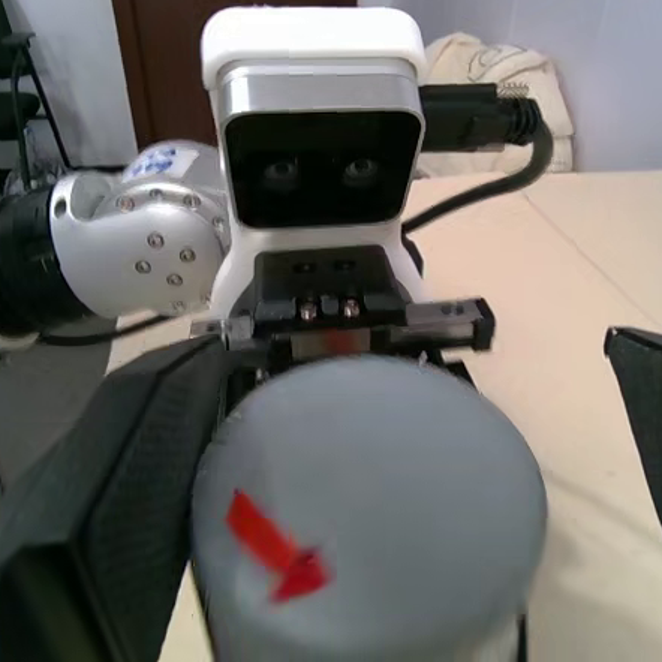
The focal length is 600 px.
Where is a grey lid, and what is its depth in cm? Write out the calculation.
Position in the image: (379, 460)
Endpoints: (193, 509), (544, 509)
Size in pixels = 544 - 193 = 351 px
True size ≈ 4.7 cm
Depth = focal length * true size / size in pixels = 600 * 4.7 / 351 = 8.0 cm
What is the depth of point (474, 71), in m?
1.083
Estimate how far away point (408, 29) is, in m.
0.126
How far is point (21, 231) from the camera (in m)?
0.214
